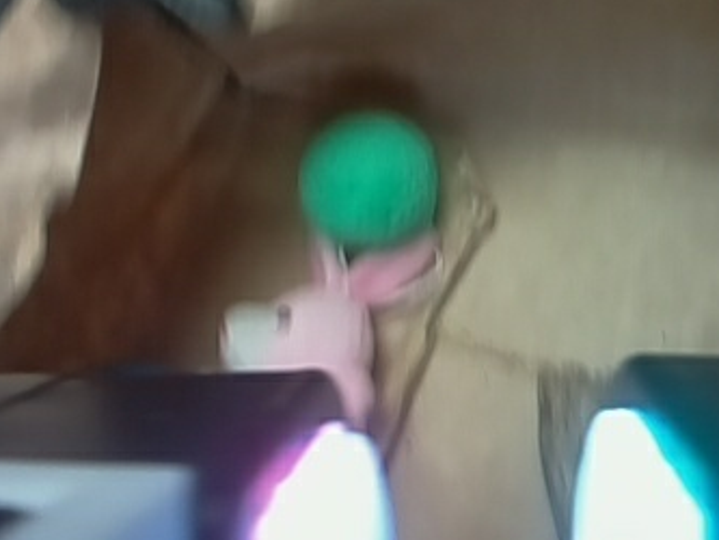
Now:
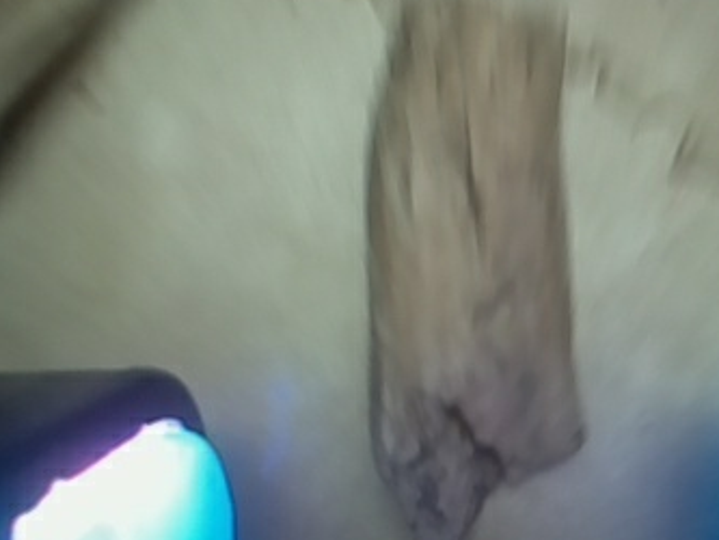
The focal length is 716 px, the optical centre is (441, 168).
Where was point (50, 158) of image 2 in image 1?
[398, 481]
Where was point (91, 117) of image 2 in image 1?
[412, 458]
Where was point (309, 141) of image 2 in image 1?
[513, 454]
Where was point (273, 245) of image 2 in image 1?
[508, 507]
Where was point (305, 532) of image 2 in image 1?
out of view
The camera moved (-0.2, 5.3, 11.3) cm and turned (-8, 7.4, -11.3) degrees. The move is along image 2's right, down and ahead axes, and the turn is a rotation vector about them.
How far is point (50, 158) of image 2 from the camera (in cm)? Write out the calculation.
In image 1: (398, 481)
Lens distortion: too large to triangulate
Estimated depth: about 8.8 cm
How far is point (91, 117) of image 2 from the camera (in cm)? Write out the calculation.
In image 1: (412, 458)
Lens distortion: small
Corrected for the turn = (412, 458) rotated by (8, -7.4, 11.3) degrees = (277, 332)
Shift in y = 332 - 117 = 215 px
Pixels from centre = 332 - 168 = 164 px
Depth = (focal length * move down - pixels from centre * move ahead) / shift = (716 * 5.3 - 164 * 11.3) / 215 = (3794.8 - 1853.2) / 215 = 1941.6 / 215 = 9.0 cm
